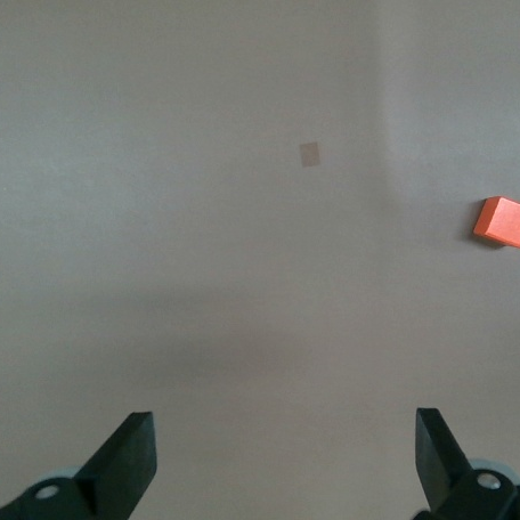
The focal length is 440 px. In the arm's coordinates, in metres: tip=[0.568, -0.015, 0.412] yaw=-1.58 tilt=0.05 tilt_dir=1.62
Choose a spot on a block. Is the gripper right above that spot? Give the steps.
Block: at (506, 220)
Where the gripper would land: (323, 269)
Offset right in the picture ≈ 0.221 m
Offset up in the picture ≈ 0.061 m
Picture right, in the arm's axes = (cos(yaw), sin(yaw)) = (cos(-1.58), sin(-1.58)) = (-0.009, -1.000)
Picture up, in the arm's axes = (-sin(yaw), cos(yaw)) = (1.000, -0.009)
Move = offset right × picture right + offset up × picture up = 0.221 × (-0.009, -1.000) + 0.061 × (1.000, -0.009) = (0.059, -0.222) m
Target = tip + move = (0.568, -0.015) + (0.059, -0.222) = (0.627, -0.237) m
Length of the move = √(0.059² + (-0.222)²) = 0.230 m
Lined up (within 0.02 m)? 0.230 ≥ 0.02, so no
